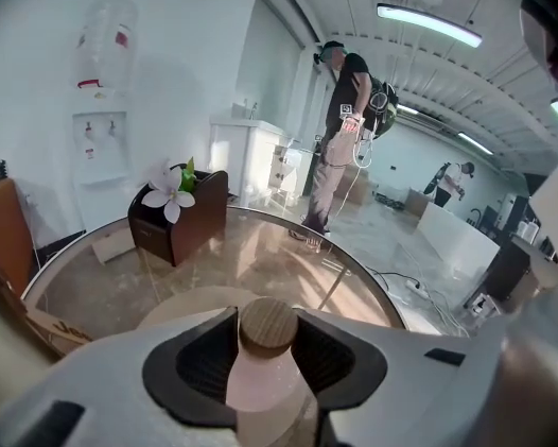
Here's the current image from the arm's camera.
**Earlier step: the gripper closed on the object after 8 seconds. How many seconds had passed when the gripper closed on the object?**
The gripper closed on the object after 8 seconds.

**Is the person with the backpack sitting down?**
No, they're standing.

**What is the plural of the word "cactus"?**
Cacti or cactuses

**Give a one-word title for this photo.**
Gripping

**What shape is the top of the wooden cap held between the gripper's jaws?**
Round

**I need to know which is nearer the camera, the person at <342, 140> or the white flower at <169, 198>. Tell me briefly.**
The white flower, it seems.

